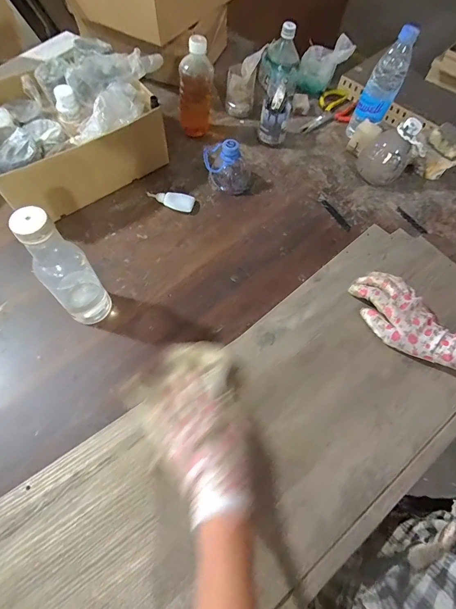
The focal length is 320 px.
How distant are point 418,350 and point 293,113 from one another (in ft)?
2.062

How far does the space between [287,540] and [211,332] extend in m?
0.285

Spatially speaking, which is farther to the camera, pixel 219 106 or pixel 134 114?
pixel 219 106

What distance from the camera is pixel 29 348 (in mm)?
484

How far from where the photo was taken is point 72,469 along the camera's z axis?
390mm

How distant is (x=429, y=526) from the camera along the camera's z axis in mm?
364

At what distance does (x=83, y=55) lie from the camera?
0.587m

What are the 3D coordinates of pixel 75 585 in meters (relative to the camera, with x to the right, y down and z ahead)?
(-0.157, 0.289, 0.329)

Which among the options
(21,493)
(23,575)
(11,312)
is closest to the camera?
(23,575)

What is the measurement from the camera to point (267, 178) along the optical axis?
0.676 metres

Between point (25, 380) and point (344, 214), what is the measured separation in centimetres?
63.0

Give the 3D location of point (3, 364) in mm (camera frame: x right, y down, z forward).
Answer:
(-329, 88, 469)

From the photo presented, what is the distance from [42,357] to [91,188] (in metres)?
0.315

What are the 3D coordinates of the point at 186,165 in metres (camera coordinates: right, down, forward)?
(-0.090, -0.298, 0.687)

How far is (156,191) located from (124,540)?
558 mm

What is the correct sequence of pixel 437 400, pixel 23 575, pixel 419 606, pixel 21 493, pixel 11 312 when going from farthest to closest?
pixel 11 312
pixel 437 400
pixel 21 493
pixel 23 575
pixel 419 606

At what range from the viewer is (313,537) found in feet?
1.184

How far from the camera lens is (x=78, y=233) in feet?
1.907

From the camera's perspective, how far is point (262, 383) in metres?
0.434

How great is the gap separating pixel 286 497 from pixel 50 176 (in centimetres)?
57.7

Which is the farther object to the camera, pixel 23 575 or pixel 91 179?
pixel 91 179

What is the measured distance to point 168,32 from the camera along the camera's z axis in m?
0.622
